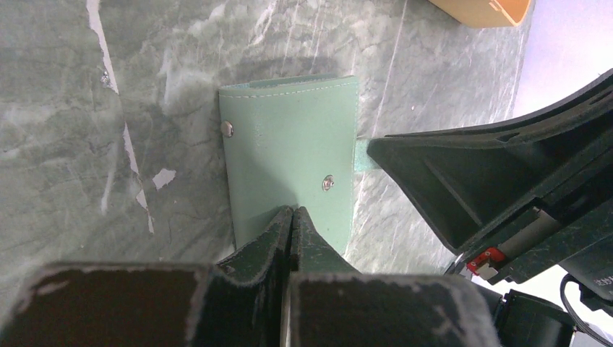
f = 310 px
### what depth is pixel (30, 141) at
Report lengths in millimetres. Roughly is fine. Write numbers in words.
Eighty-seven millimetres.

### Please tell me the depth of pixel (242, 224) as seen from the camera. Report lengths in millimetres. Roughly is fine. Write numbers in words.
One hundred thirty-nine millimetres.

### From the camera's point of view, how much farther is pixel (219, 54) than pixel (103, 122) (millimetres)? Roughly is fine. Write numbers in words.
Twenty-three millimetres.

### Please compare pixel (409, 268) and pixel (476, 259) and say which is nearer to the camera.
Pixel (476, 259).

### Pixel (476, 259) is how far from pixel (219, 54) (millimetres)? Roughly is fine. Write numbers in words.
One hundred fifty-two millimetres.

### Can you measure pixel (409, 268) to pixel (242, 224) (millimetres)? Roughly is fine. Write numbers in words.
Two hundred forty-nine millimetres.

